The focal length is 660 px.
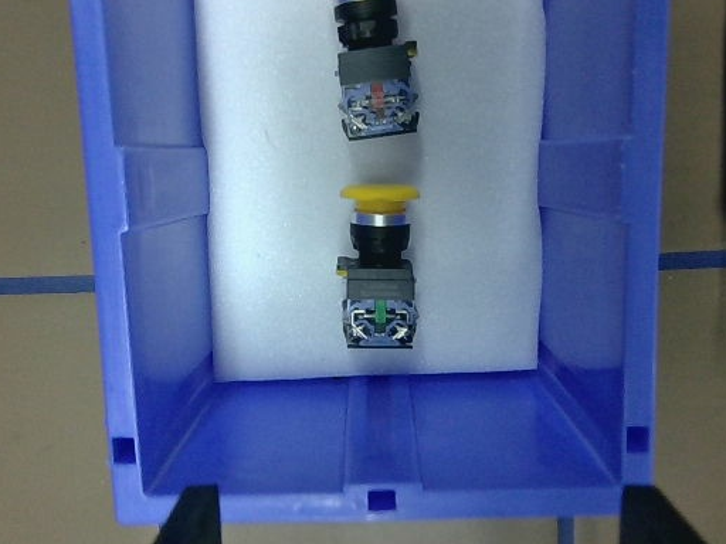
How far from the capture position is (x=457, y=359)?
1.145 ft

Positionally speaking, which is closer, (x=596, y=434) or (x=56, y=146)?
(x=596, y=434)

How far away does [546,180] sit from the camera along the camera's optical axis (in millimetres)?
319

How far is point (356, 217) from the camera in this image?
314mm

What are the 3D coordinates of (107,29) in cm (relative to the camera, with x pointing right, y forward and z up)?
(-8.8, 22.5, 8.3)

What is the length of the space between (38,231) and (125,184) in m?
0.164

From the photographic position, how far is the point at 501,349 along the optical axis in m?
0.347

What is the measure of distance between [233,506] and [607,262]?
0.556 ft

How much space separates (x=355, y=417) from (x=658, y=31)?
0.202 metres

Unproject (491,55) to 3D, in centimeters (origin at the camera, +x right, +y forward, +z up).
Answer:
(6.4, 32.4, 10.7)

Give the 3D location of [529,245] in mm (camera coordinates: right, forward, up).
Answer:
(86, 339, 14)

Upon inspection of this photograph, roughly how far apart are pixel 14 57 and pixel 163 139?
0.139 metres

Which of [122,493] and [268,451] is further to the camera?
[268,451]

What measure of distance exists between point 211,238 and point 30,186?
112 mm

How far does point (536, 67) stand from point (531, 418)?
17.1 centimetres

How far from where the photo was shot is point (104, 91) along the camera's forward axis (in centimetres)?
22.5

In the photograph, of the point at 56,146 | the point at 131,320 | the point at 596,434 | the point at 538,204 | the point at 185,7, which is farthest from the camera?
the point at 56,146

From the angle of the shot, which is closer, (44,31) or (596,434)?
(596,434)

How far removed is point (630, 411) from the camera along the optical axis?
239 millimetres

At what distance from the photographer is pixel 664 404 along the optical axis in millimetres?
384

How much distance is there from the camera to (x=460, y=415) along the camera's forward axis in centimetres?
30.8

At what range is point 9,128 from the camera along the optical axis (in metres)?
0.359

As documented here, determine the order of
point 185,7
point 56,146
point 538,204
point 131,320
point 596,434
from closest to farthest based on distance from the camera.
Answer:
1. point 131,320
2. point 596,434
3. point 185,7
4. point 538,204
5. point 56,146
